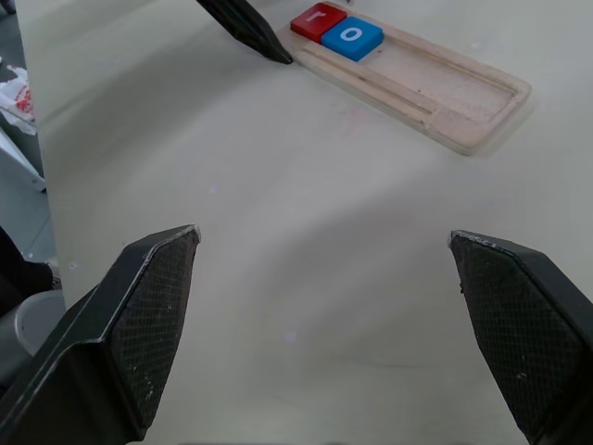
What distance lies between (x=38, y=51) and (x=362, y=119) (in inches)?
13.70

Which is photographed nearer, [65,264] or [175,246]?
[175,246]

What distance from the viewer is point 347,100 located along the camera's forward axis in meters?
0.220

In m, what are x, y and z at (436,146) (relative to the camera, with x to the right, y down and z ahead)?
(0.075, -0.039, 0.187)

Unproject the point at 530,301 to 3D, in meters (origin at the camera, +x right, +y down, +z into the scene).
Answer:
(0.045, 0.015, 0.068)

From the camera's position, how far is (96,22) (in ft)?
1.181

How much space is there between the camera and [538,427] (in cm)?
6.5

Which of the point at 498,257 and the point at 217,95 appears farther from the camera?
the point at 217,95

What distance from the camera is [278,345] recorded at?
15.0cm

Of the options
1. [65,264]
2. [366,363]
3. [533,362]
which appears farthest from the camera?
[65,264]

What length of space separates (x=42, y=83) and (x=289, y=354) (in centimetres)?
33.6

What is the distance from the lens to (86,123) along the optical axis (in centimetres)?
27.4

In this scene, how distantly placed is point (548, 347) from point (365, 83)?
0.191 meters

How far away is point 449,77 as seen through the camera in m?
0.208

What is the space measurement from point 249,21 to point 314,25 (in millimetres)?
47

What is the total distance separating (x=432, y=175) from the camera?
0.586 feet

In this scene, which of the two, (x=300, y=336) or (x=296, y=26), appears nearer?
(x=300, y=336)

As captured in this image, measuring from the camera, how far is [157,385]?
72mm

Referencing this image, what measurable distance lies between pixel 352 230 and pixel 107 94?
233 millimetres

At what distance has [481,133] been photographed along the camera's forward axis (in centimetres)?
18.4

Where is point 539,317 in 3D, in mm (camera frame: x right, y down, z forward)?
(45, 17, 65)

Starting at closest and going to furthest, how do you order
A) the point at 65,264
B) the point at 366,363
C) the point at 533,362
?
the point at 533,362
the point at 366,363
the point at 65,264

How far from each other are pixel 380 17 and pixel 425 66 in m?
0.064
